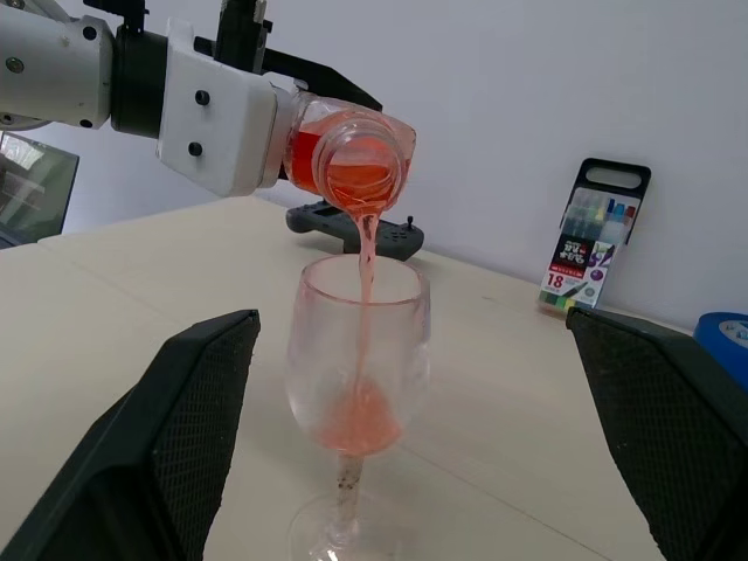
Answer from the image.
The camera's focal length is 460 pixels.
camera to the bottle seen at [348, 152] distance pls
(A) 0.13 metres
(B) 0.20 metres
B
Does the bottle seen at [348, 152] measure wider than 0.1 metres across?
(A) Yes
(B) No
B
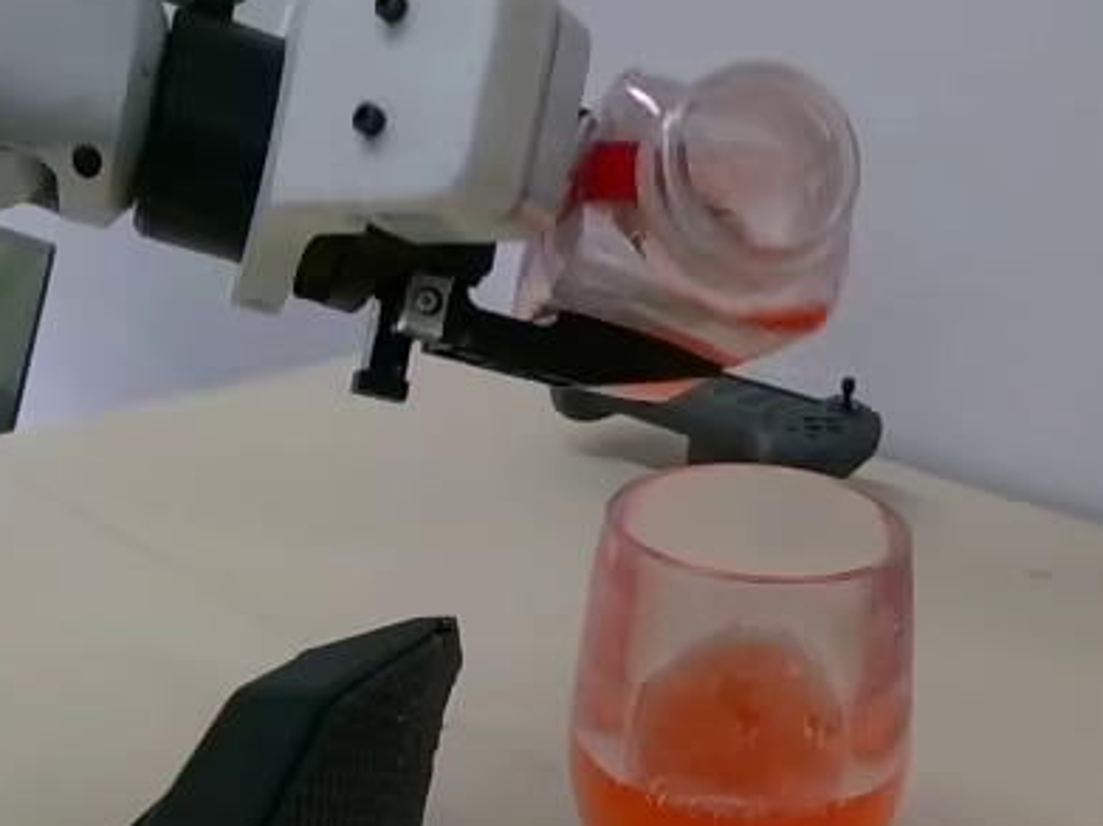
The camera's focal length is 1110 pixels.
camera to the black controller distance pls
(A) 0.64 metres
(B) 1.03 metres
A
